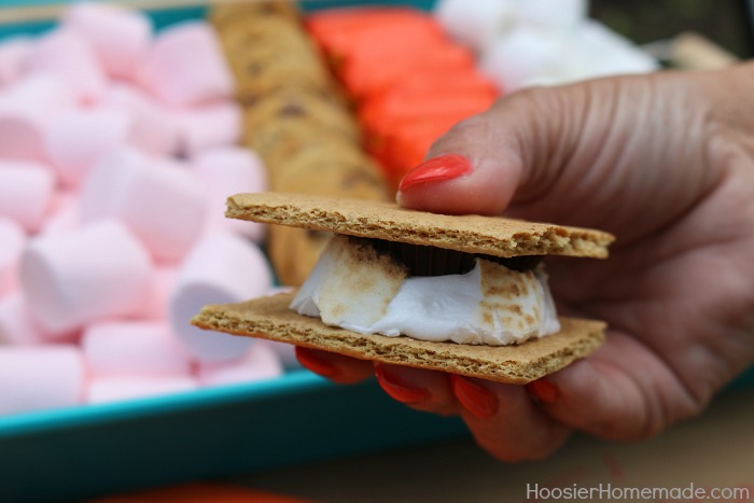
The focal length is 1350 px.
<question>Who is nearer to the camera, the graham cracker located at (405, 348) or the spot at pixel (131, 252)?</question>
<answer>graham cracker located at (405, 348)</answer>
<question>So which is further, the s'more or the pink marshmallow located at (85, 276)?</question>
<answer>pink marshmallow</answer>
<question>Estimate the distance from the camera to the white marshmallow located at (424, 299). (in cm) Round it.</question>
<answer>24</answer>
